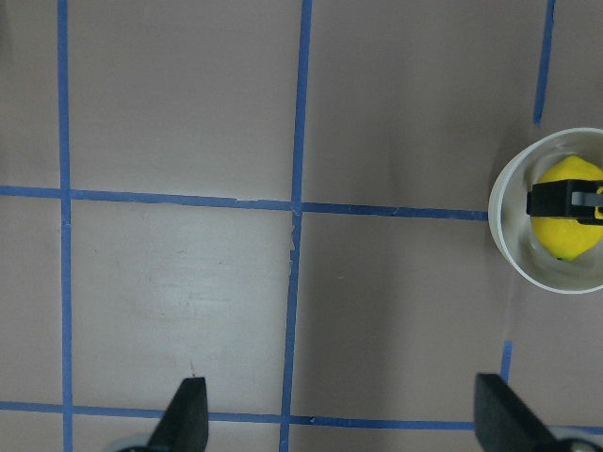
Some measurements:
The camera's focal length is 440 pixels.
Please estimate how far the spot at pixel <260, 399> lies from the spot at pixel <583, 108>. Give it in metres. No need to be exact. It comes to 0.47 metres.
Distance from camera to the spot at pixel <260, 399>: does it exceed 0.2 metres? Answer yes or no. yes
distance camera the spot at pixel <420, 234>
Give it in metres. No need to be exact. Somewhere near 0.47 metres.
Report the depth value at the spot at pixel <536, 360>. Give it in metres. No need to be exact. Estimated at 0.50 metres.
